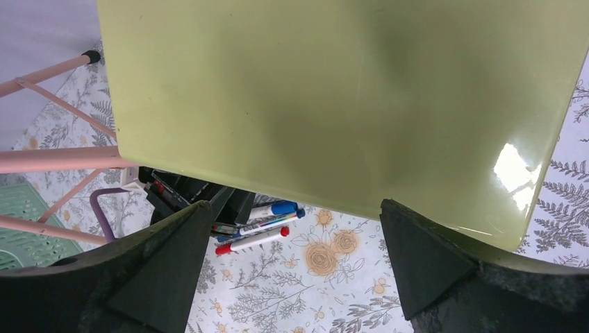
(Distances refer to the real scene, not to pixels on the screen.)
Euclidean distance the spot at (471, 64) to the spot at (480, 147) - 37 millimetres
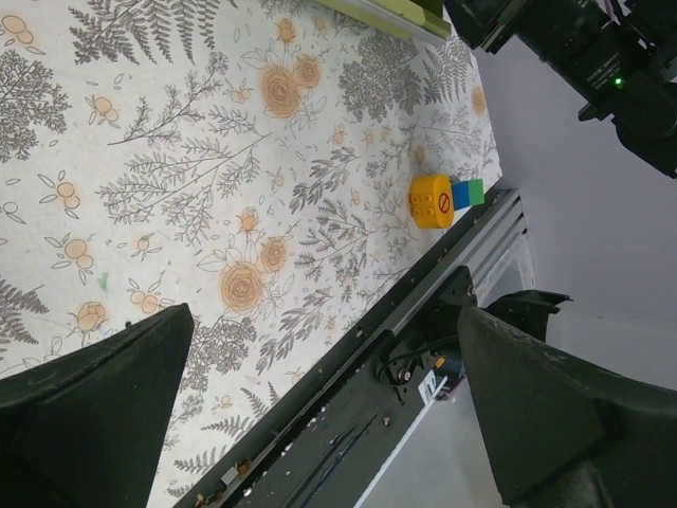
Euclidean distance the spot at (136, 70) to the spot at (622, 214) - 672 millimetres
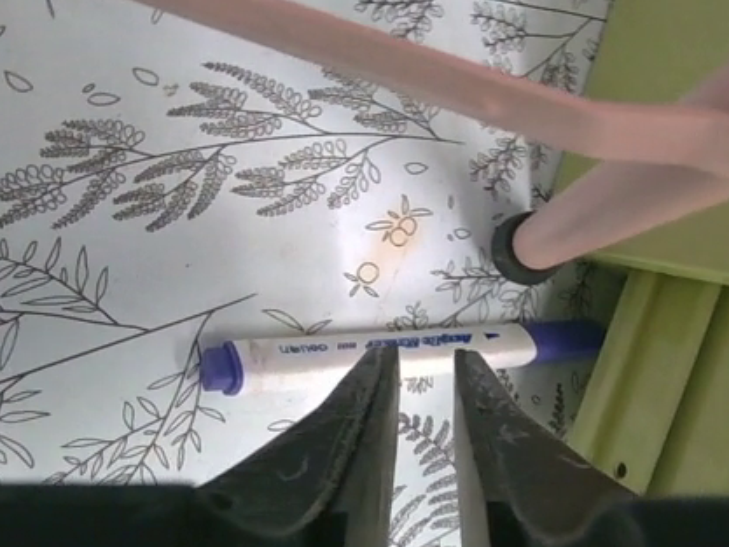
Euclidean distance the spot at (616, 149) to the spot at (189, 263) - 125 millimetres
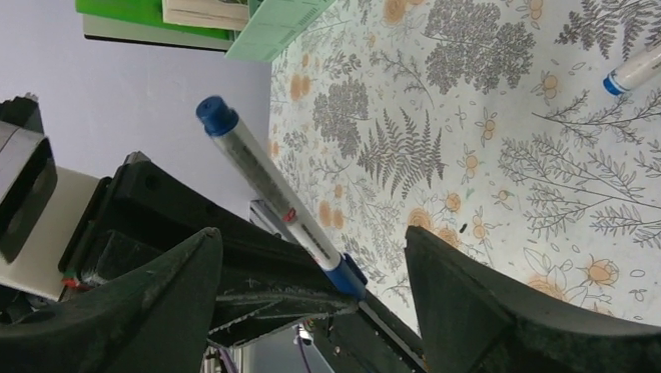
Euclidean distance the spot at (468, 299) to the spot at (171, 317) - 61 millimetres
